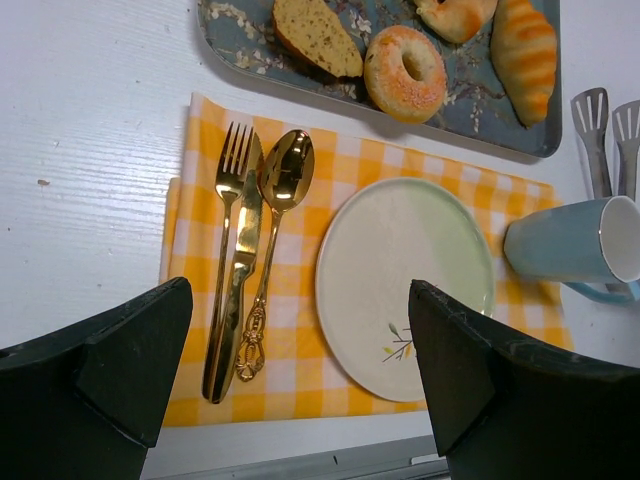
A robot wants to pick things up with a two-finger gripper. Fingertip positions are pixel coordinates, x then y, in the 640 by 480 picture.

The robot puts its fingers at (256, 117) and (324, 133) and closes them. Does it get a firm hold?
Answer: No

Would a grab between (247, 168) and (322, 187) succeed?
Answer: Yes

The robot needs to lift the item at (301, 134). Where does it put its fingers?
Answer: [[250, 166], [320, 181]]

